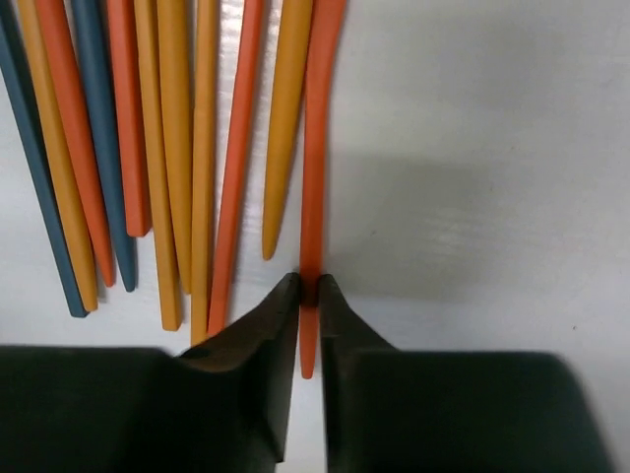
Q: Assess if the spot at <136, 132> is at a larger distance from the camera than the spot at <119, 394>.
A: yes
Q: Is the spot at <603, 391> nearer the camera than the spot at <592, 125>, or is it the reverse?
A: spot at <592, 125>
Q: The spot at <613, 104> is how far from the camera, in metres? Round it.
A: 0.11
